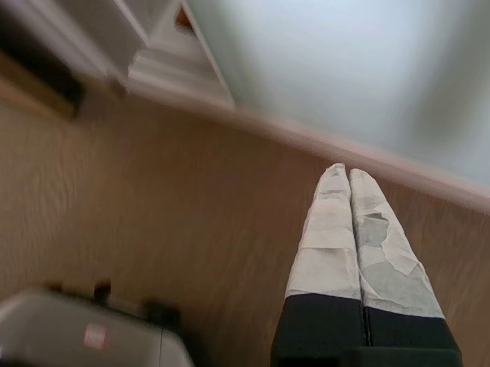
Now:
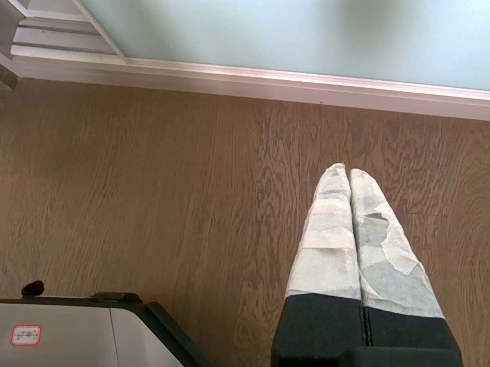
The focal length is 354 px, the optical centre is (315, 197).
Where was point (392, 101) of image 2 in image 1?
[443, 188]
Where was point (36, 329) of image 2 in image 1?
[102, 333]
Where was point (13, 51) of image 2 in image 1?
[129, 71]
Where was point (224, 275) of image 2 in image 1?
[254, 308]
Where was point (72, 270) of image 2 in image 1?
[129, 268]
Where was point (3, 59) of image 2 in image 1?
[118, 75]
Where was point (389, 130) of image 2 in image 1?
[434, 213]
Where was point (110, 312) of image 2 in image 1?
[162, 334]
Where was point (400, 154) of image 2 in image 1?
[438, 238]
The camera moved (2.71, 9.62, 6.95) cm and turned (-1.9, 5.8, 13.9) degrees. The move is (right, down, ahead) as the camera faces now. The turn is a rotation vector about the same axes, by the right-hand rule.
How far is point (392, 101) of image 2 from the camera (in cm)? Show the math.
Same point in image 1: (443, 188)
Lens distortion: small
Without the rotation = (443, 188) rotated by (1.9, -5.8, -13.9) degrees = (397, 151)
Disparity in y = 151 - 101 = 50 px
Pixels from centre = 151 - 197 = -46 px
Depth = (focal length * move down - pixels from centre * move ahead) / disparity = (354 * 9.62 - (-46) * 6.95) / 50 = (3405.48 - (-319.7)) / 50 = 3725.18 / 50 = 74.5 cm
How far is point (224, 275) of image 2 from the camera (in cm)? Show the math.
Same point in image 1: (254, 308)
Lens distortion: small
Without the rotation = (254, 308) rotated by (1.9, -5.8, -13.9) degrees = (245, 313)
Disparity in y = 313 - 275 = 38 px
Pixels from centre = 313 - 197 = 116 px
Depth = (focal length * move down - pixels from centre * move ahead) / disparity = (354 * 9.62 - 116 * 6.95) / 38 = (3405.48 - 806.2) / 38 = 2599.28 / 38 = 68.4 cm
